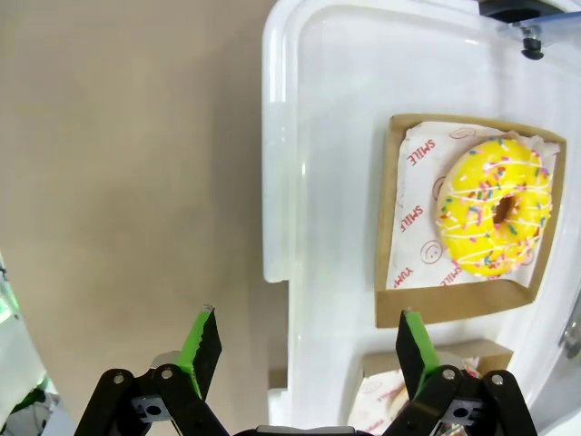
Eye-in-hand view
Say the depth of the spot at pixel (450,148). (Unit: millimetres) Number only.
192
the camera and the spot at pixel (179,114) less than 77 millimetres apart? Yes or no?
No.
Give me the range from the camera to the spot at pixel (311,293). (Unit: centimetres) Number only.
22.1
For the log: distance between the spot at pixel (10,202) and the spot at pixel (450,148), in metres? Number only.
0.330
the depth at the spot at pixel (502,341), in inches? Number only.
10.1
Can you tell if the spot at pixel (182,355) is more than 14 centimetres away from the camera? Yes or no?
No.
